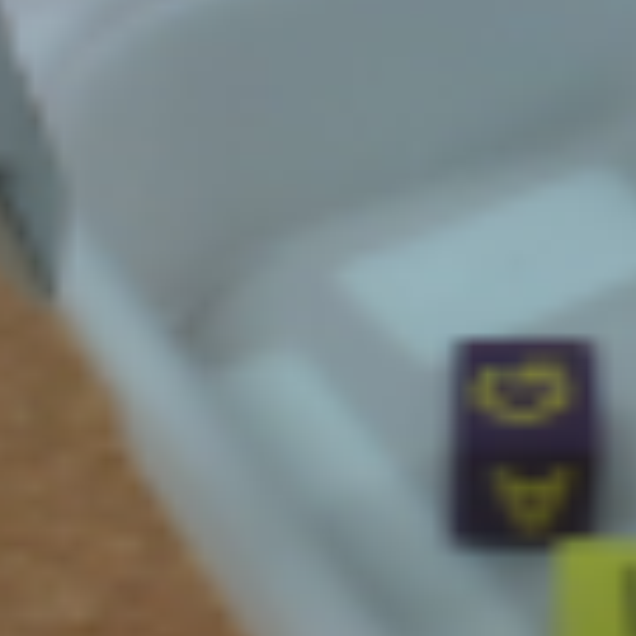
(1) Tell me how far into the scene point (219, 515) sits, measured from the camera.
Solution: 26.4 cm
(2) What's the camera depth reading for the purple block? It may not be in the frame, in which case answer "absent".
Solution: 33.7 cm
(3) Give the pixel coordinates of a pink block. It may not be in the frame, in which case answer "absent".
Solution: absent
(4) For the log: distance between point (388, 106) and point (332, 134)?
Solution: 1.9 cm
